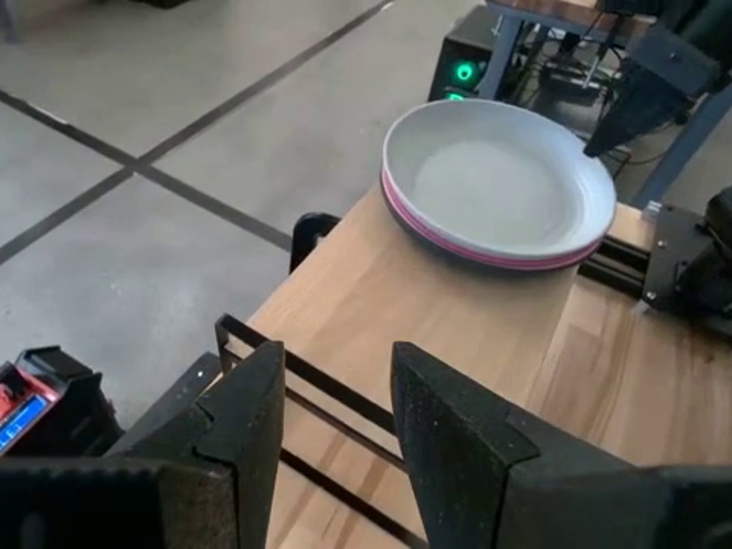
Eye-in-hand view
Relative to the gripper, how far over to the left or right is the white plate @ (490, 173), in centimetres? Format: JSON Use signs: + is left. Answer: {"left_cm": -16.6}
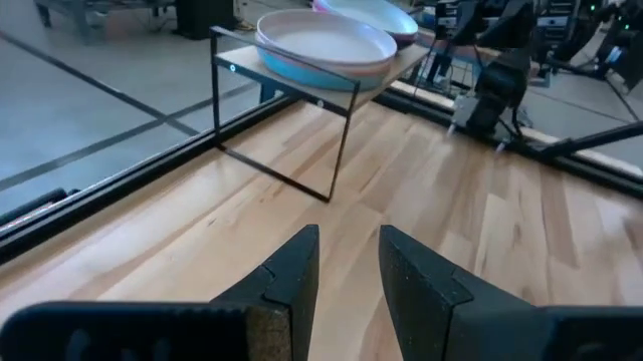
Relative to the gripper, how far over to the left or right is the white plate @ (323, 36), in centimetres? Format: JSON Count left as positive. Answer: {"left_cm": 1.3}
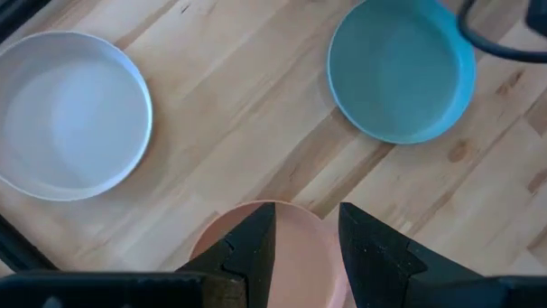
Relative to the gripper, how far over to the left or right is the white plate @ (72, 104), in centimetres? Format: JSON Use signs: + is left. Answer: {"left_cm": 25.5}
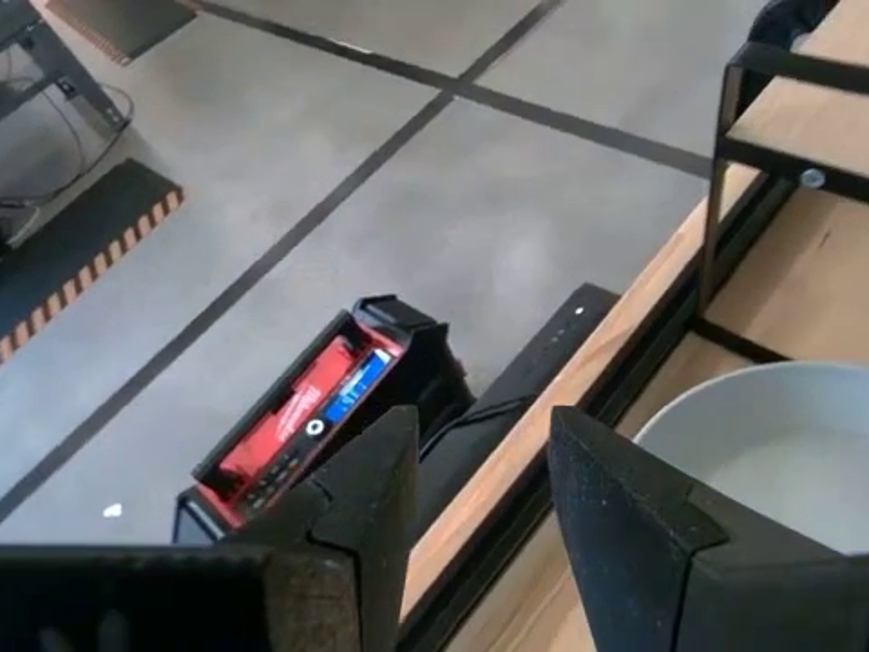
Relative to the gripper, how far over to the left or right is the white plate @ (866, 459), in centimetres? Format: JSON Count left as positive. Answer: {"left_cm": -19.2}
